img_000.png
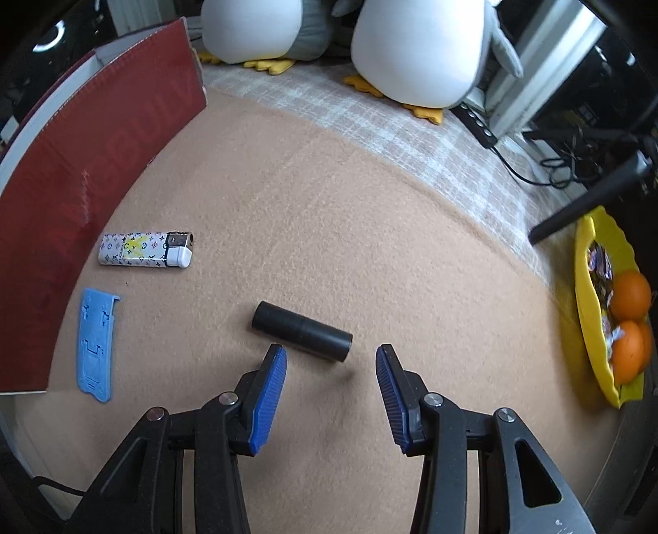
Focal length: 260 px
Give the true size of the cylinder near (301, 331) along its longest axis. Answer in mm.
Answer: Approximately 53 mm
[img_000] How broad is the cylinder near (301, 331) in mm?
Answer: Approximately 16 mm
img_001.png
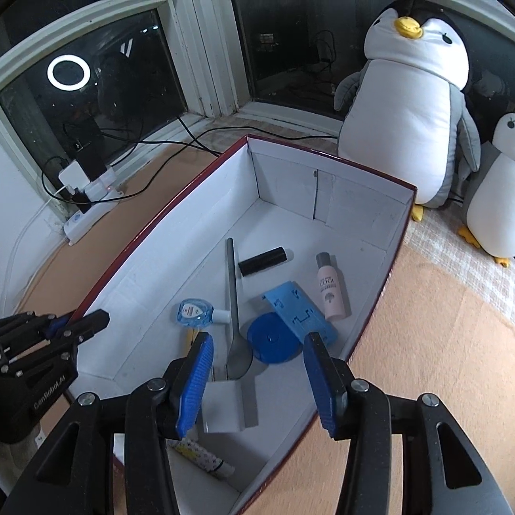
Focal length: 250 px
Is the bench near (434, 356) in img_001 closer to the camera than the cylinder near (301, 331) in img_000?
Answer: No
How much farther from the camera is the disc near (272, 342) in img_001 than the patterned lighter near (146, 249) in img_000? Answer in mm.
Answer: 90 mm
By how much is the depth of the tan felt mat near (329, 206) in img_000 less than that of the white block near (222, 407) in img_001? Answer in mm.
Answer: 26 mm
